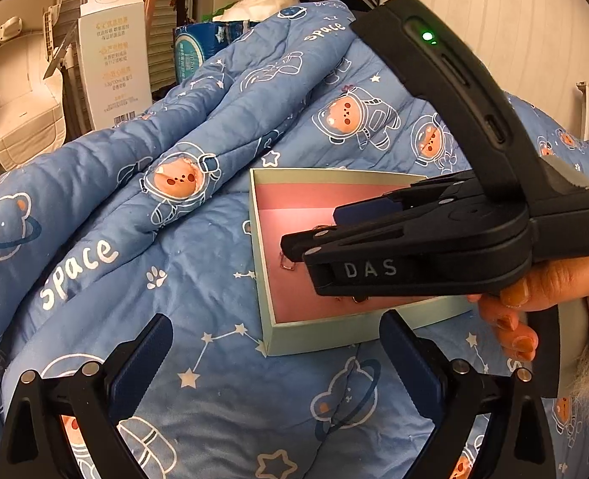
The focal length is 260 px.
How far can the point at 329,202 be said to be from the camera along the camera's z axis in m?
0.271

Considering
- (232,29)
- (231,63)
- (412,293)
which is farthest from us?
(232,29)

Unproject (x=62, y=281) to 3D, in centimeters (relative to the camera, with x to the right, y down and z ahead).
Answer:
(-16.2, 3.0, 12.7)

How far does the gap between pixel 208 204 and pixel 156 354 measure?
0.183 meters

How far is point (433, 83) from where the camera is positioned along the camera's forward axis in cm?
6.2

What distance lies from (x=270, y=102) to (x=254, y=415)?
0.273 meters

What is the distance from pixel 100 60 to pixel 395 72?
1.470 feet

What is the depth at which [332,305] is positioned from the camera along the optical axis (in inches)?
7.64

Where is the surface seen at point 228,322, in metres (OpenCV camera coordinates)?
(-0.044, 0.057, 0.168)

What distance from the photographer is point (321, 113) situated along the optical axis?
281mm

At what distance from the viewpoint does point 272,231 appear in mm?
240

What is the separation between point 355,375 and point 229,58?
1.307 feet

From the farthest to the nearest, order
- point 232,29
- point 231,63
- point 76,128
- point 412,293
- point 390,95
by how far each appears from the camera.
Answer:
point 76,128
point 232,29
point 231,63
point 390,95
point 412,293

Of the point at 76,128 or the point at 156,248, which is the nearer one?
the point at 156,248

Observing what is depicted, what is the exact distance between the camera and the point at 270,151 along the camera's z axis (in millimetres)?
284

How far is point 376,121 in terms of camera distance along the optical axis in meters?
0.284

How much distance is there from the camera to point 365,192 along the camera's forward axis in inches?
10.63

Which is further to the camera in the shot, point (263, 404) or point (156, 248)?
point (156, 248)

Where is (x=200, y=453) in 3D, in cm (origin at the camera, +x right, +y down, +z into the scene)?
(-4.9, 11.8, 10.0)

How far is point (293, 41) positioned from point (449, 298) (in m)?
0.376

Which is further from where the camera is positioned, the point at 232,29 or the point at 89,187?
the point at 232,29

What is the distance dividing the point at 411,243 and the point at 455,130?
0.039m

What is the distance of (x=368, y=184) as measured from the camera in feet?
0.863
